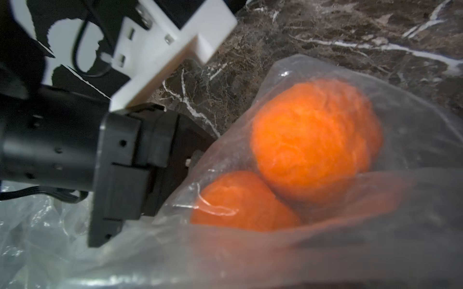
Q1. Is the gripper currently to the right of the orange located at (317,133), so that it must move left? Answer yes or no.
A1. No.

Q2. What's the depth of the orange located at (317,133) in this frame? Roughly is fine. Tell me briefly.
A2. Roughly 4 inches.

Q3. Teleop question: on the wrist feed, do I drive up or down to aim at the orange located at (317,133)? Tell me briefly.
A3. It's up.

